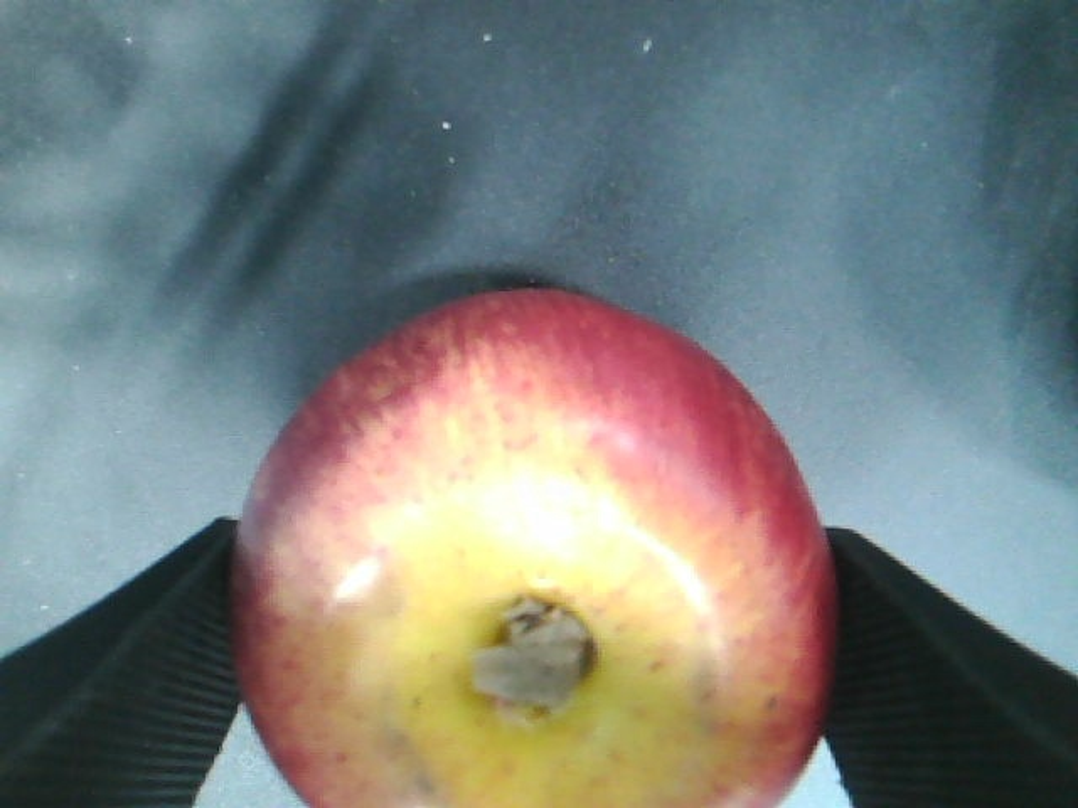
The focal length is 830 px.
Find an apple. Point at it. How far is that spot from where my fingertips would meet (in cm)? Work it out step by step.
Where the fingertips would meet: at (546, 585), depth ≈ 12.0 cm
Apple: at (533, 573), depth ≈ 8.8 cm
Ahead = object depth − fingertip depth = 8.8 − 12.0 = -3.2 cm
Right of the fingertips ≈ -0.1 cm
Down from the fingertips ≈ -0.9 cm
Distance = √(ahead² + right² + down²) = √((-3.2)² + (-0.1)² + (-0.9)²) = 3.3 cm
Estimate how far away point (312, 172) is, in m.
0.14
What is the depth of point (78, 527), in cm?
15.2
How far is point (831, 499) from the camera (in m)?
0.16
